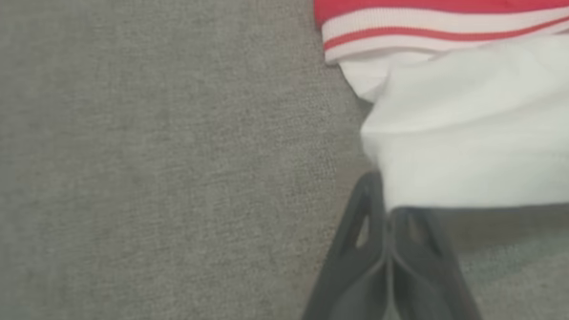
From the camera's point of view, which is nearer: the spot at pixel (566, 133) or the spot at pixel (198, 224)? spot at pixel (566, 133)
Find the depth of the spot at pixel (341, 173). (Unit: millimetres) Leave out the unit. 152
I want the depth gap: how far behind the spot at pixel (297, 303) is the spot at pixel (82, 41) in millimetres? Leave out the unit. 50
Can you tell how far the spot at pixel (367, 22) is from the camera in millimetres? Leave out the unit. 163
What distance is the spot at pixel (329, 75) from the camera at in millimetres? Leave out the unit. 167
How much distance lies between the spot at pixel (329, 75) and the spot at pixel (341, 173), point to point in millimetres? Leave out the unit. 38
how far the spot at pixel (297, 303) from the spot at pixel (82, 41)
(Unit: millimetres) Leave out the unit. 124
